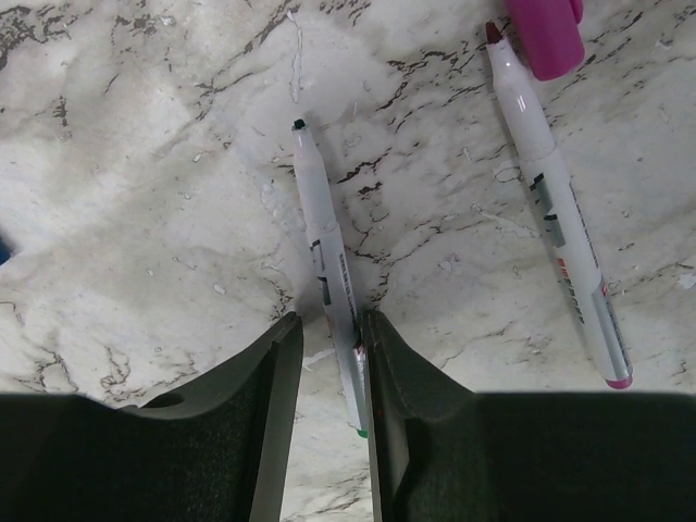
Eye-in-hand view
- From the camera's point of view, is pixel 145,102 more than 300 mm away? Format: JSON
- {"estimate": false}
- If you measured straight from pixel 520,126 to pixel 145,102 with a ruler, what would you get, in millimetres? No need to be exact. Format: JSON
- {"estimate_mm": 95}
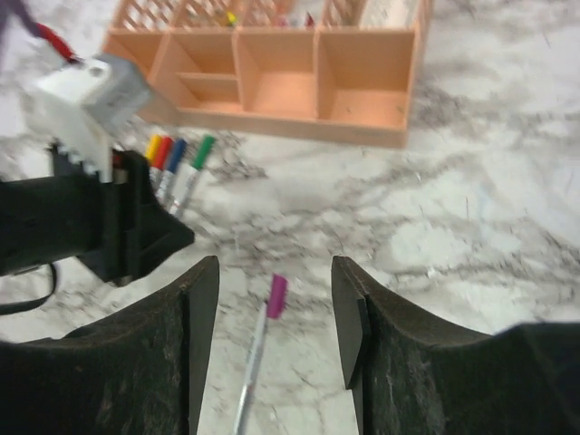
- From the camera's point of view, is pixel 35,62 more than 250 mm away? Format: JSON
- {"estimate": true}
- If you measured straight from pixel 35,62 to pixel 307,94 with a ruler, what would you get, in millimetres? No need to be exact. Format: JSON
- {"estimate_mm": 475}
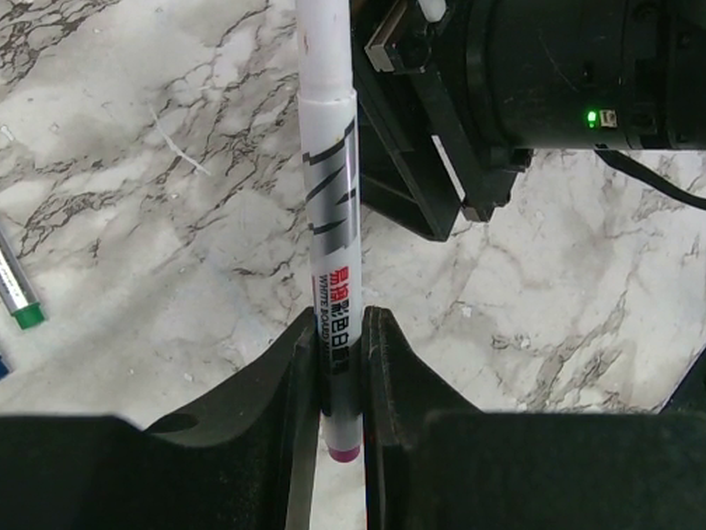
- From the camera's point of view, is pixel 313,372 more than 60 mm away? Format: JSON
- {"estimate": true}
- If you measured straight from pixel 362,345 to pixel 453,7 with a ruler, what would you get, in millimetres? No need to be exact. Format: JSON
- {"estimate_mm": 102}
